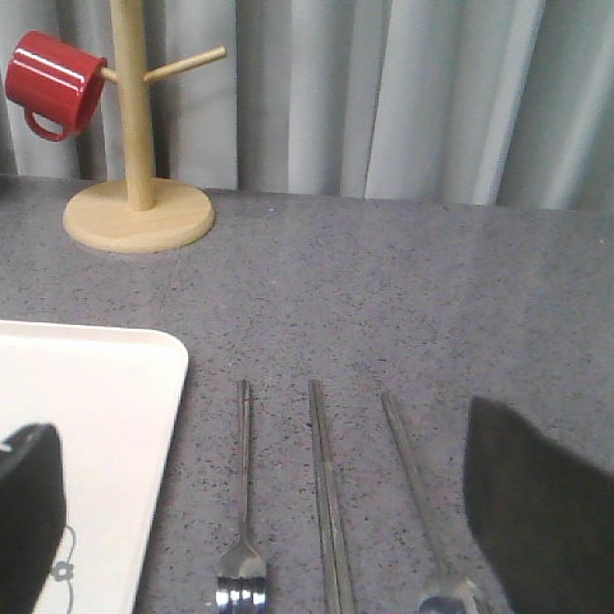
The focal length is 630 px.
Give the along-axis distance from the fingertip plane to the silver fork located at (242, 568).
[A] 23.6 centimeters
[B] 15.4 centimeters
B
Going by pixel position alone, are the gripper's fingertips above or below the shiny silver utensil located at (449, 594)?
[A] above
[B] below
A
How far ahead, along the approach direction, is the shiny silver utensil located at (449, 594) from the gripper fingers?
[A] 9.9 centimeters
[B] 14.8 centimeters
B
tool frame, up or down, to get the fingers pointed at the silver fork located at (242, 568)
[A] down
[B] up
A
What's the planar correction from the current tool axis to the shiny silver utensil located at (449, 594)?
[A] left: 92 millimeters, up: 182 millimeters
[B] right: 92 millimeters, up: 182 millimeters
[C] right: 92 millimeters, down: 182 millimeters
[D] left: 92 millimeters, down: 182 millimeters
C
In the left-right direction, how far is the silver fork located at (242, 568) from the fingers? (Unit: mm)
Left: 12 millimeters.
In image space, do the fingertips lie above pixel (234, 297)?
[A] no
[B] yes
A
